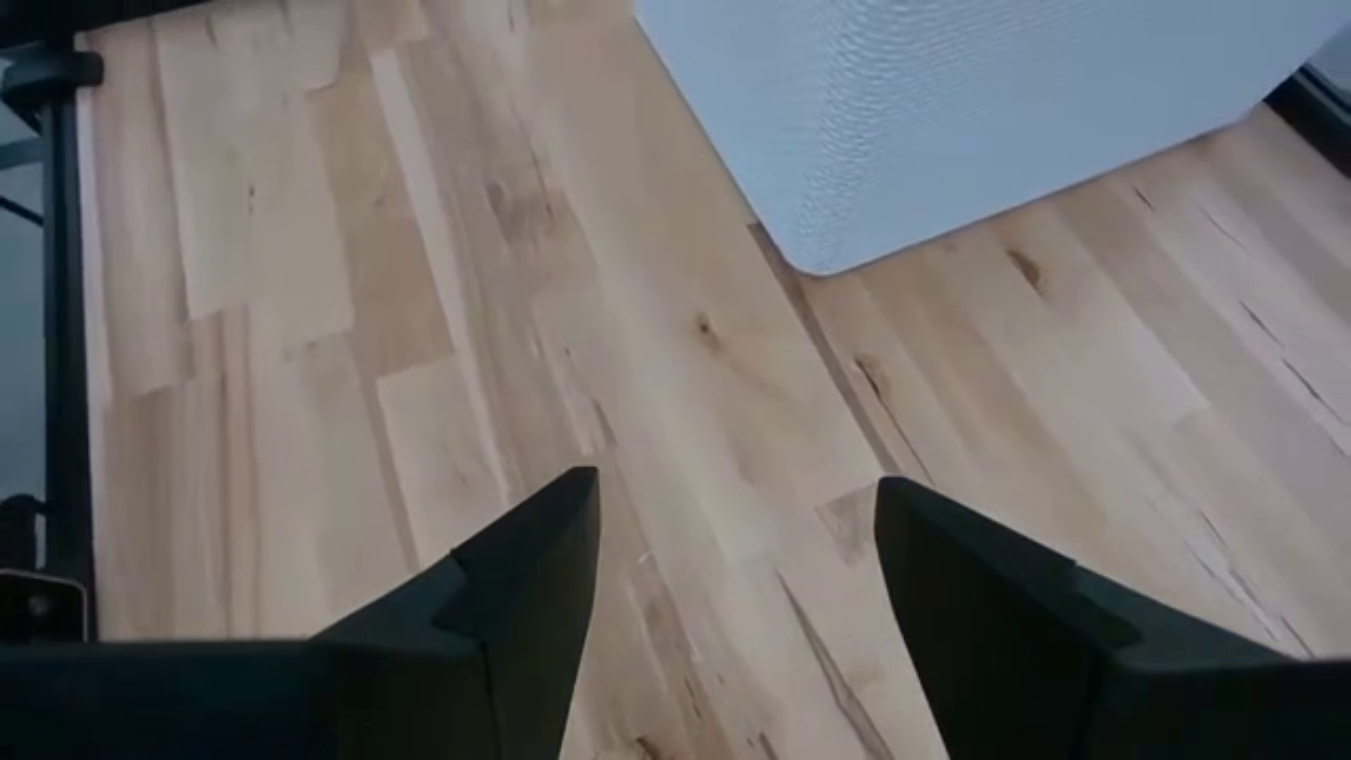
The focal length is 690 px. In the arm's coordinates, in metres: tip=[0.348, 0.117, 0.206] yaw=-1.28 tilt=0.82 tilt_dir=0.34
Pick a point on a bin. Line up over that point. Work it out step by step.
Bin: at (993, 106)
Going straight down, the gripper lands at: (729, 642)
Error right in the image ≈ 0.124 m
Error up in the image ≈ 0.220 m
Image right, in the arm's axes = (cos(yaw), sin(yaw)) = (cos(-1.28), sin(-1.28)) = (0.287, -0.958)
Image up, in the arm's axes = (-sin(yaw), cos(yaw)) = (0.958, 0.287)
Move = error right * image right + error up * image up = 0.124 * (0.287, -0.958) + 0.220 * (0.958, 0.287) = (0.246, -0.056) m
New position = tip + move = (0.348, 0.117) + (0.246, -0.056) = (0.594, 0.061) m
Distance to move = sqrt(0.246^2 + (-0.056)^2) = 0.252 m
Lined up before the move (within 0.02 m)? 0.252 >= 0.02, so no
